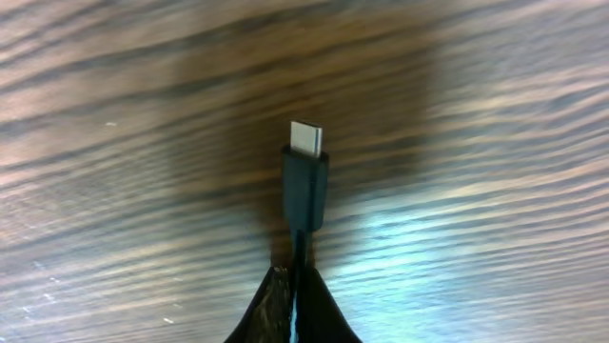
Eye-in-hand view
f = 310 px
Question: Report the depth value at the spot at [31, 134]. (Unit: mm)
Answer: 84 mm.

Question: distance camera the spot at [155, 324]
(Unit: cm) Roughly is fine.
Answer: 11 cm.

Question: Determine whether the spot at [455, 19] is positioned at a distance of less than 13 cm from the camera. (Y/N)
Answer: Y.

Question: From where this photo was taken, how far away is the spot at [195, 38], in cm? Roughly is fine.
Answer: 7 cm.

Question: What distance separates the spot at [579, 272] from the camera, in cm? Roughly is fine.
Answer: 10 cm.

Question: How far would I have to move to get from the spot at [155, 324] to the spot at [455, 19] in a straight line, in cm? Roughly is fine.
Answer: 14 cm.

